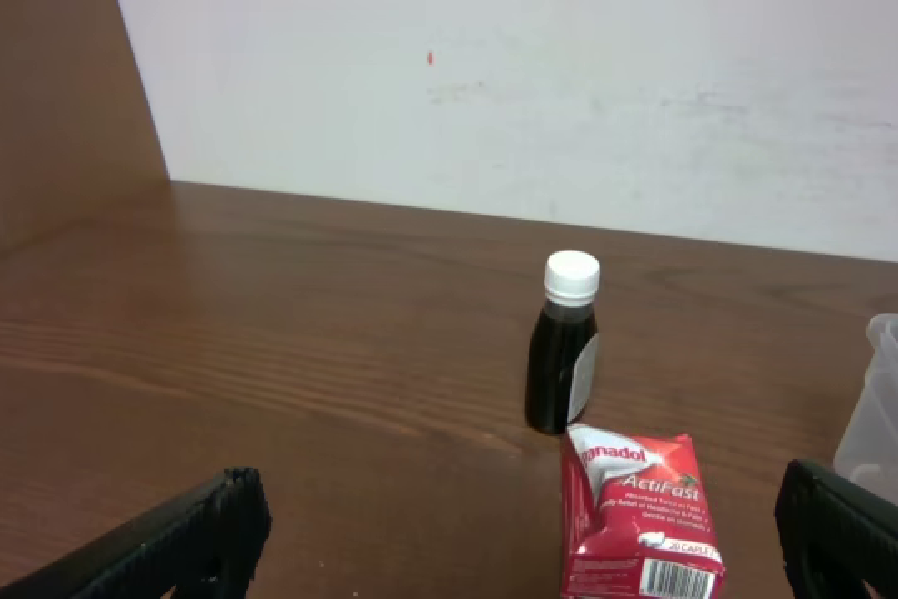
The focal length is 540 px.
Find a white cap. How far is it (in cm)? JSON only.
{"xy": [574, 268], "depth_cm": 29.4}
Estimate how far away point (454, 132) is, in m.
0.595
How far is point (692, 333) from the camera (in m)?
0.443
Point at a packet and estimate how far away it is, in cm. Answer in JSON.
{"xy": [641, 538], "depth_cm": 23.8}
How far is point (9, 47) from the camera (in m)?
0.502
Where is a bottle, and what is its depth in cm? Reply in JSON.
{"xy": [562, 351], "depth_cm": 31.1}
